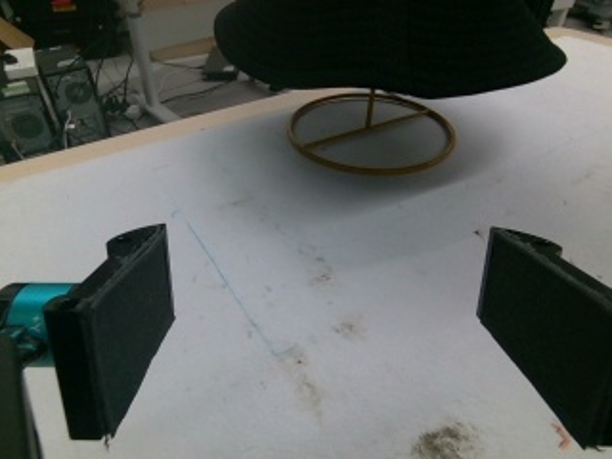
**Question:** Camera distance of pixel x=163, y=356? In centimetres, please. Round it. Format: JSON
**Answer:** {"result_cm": 22}

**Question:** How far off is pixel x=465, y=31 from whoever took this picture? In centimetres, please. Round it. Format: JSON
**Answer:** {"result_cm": 27}

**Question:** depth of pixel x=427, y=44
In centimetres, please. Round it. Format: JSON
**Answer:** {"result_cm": 27}

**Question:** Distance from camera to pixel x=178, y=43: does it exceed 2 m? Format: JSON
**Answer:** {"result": false}

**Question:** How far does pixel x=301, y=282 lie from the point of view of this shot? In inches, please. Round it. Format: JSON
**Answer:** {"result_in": 10}

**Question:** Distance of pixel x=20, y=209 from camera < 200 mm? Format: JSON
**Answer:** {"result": false}

